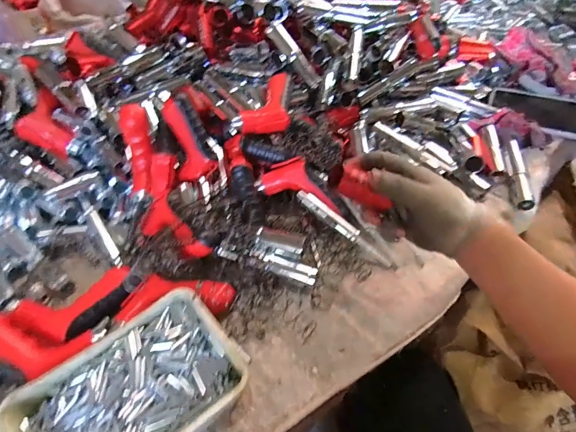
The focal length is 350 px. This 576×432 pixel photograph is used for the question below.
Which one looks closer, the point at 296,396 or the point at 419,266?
the point at 296,396

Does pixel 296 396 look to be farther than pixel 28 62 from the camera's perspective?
No

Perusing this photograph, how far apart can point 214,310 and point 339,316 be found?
0.475 ft

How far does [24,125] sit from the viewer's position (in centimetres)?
49.5

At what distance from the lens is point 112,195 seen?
0.525 metres

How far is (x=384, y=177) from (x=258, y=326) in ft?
0.726

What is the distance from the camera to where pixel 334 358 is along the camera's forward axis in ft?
1.245

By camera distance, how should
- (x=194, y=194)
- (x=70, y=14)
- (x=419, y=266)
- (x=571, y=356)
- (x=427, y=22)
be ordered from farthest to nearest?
1. (x=70, y=14)
2. (x=427, y=22)
3. (x=194, y=194)
4. (x=419, y=266)
5. (x=571, y=356)

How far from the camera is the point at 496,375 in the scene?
54.7cm

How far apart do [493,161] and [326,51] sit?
333mm

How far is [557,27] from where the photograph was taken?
1005 mm

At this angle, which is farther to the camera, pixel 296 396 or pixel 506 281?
pixel 296 396

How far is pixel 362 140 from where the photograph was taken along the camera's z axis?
55.2 cm

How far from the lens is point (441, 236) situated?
0.331m

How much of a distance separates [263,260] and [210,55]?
15.82 inches

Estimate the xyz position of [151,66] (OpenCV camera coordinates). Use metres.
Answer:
(-0.236, -0.258, 0.606)

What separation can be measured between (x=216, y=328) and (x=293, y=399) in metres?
0.106

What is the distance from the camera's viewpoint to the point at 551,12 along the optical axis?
3.499 ft

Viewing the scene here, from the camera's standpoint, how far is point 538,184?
550 mm

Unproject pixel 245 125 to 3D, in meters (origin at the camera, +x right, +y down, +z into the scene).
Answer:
(-0.062, -0.132, 0.514)

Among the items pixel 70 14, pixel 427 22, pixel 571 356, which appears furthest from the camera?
pixel 70 14

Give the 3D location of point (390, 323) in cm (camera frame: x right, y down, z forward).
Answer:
(11.9, 12.5, 40.8)

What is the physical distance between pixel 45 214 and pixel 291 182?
14.20 inches
